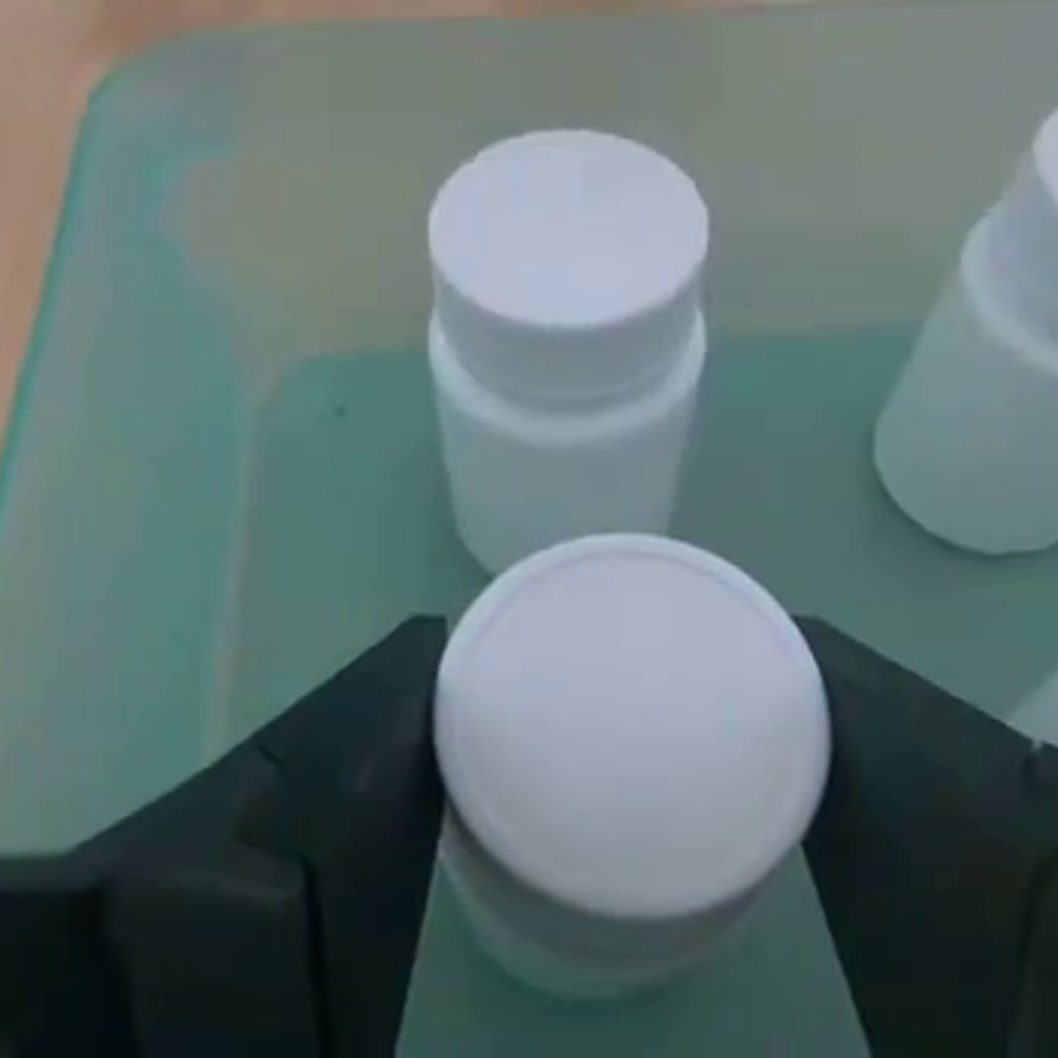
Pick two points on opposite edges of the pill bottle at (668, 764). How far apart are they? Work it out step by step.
True span: about 3.4 cm
Edges: (444, 777), (827, 755)
Apparent span = sqrt((827 - 444)^2 + (777 - 755)^2) = 384 px
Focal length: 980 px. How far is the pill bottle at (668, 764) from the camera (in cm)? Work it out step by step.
Distance = focal length * true span / apparent span = 980 * 3.4 / 384 = 8.7 cm
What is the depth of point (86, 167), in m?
0.234
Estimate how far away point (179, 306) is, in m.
0.209
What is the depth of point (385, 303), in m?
0.208
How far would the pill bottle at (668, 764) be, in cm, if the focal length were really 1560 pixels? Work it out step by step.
Distance = focal length * true span / apparent span = 1560 * 3.4 / 384 = 13.8 cm
